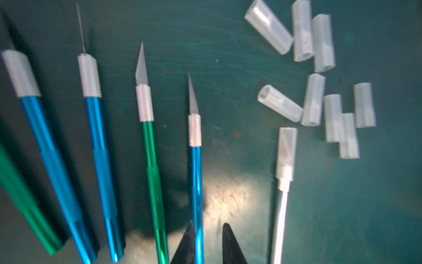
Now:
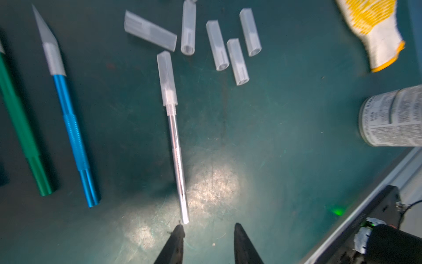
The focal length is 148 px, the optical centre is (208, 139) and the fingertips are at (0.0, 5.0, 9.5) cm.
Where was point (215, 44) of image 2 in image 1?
[333, 118]
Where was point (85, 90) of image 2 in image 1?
[211, 160]
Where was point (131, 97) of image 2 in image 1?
[248, 166]
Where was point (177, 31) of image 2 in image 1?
[300, 102]
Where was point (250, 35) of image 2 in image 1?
[365, 110]
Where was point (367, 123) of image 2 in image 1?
out of view
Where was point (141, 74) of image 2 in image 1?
[261, 145]
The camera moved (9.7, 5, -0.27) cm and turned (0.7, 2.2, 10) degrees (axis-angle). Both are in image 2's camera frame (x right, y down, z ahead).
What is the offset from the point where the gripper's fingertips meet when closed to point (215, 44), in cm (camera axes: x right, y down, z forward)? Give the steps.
Same point in image 1: (333, 118)
Lens distortion: small
With the camera's turn undone = (333, 118) rotated by (-0.7, -2.2, -10) degrees = (318, 100)
Shift in x = 318 - 215 = 103 px
Pixels from centre = 318 - 208 = 110 px
Depth = (focal length × move right - pixels from centre × move ahead) / shift = (148 × 9.7 - 110 × (-0.27)) / 103 = (1435.6 - (-29.7)) / 103 = 1465.3 / 103 = 14.2 cm
Right of the camera ≈ 0.6 cm
Down from the camera ≈ -8.5 cm
Offset = (right, down, depth) - fingertips = (0.6, -8.5, 14.2) - (0.0, 5.0, 9.5) = (0.6, -13.5, 4.7) cm
Is that point where the fingertips would close? no
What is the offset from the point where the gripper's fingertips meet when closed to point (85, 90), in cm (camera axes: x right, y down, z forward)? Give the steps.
Same point in image 1: (211, 160)
Lens distortion: small
With the camera's turn undone = (211, 160) rotated by (-0.7, -2.2, -10) degrees = (209, 161)
Shift in x = 209 - 85 = 124 px
Pixels from centre = 209 - 208 = 1 px
Depth = (focal length × move right - pixels from centre × move ahead) / shift = (148 × 9.7 - 1 × (-0.27)) / 124 = (1435.6 - (-0.27)) / 124 = 1435.87 / 124 = 11.6 cm
Right of the camera ≈ -9.7 cm
Down from the camera ≈ -3.6 cm
Offset = (right, down, depth) - fingertips = (-9.7, -3.6, 11.6) - (0.0, 5.0, 9.5) = (-9.7, -8.6, 2.1) cm
Is that point where the fingertips would close? no
